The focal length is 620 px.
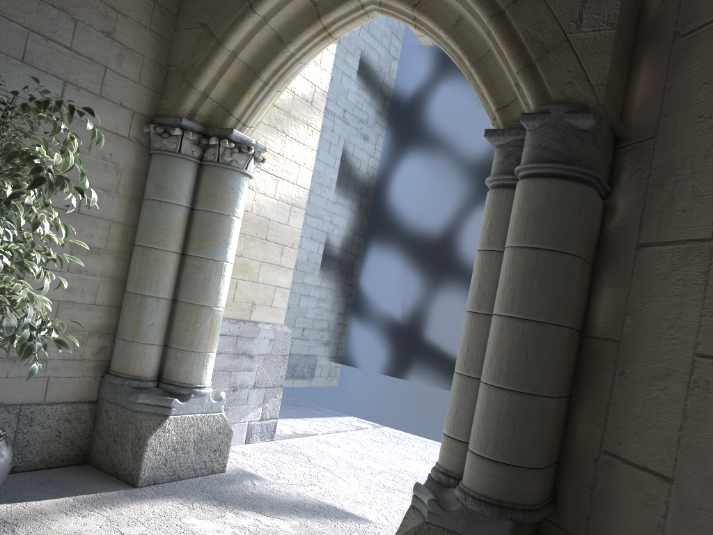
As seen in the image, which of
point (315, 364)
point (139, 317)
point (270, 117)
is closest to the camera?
point (139, 317)

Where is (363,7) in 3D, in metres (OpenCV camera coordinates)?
(0.03, -1.29, 2.74)

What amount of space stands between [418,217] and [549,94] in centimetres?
231

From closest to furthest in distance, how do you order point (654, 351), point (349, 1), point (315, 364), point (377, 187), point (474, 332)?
point (654, 351)
point (474, 332)
point (349, 1)
point (377, 187)
point (315, 364)

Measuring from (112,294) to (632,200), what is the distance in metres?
2.34

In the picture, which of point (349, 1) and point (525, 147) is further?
point (349, 1)

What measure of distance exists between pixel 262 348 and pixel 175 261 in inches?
43.8

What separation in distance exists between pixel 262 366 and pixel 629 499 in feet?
8.54

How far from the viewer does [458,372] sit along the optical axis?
2278 millimetres

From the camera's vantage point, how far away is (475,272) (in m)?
2.30

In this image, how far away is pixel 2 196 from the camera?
6.74 feet

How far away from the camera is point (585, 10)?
6.64 feet

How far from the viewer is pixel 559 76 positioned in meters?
2.04

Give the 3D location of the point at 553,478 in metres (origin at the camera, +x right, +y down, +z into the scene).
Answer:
(0.68, 0.63, 2.13)

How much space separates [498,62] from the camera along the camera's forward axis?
7.58 ft

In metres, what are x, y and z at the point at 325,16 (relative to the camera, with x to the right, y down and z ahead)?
(-0.14, -1.27, 2.80)

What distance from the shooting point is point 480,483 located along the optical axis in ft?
6.55

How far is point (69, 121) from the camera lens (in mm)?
2236

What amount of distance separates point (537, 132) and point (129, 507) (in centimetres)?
217

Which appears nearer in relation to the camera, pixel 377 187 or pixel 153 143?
pixel 153 143

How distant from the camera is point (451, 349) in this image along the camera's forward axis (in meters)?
4.12

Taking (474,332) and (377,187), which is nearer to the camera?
(474,332)

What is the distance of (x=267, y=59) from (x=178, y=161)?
65cm
